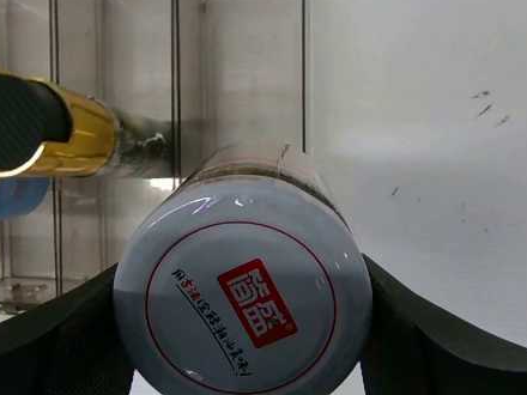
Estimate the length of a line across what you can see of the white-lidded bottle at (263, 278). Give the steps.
Real size: about 6.0 cm
Opposite edges: (129, 353), (348, 232)
Apparent size = sqrt((348 - 129)^2 + (353 - 232)^2) = 250 px
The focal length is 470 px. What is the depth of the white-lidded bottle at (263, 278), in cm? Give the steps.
Distance from the camera = focal length * real size / apparent size = 470 * 6.0 / 250 = 11.3 cm
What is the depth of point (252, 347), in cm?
11.1
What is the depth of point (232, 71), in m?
0.339
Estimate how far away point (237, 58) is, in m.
0.338
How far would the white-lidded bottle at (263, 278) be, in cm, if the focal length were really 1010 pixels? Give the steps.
Distance from the camera = focal length * real size / apparent size = 1010 * 6.0 / 250 = 24.2 cm
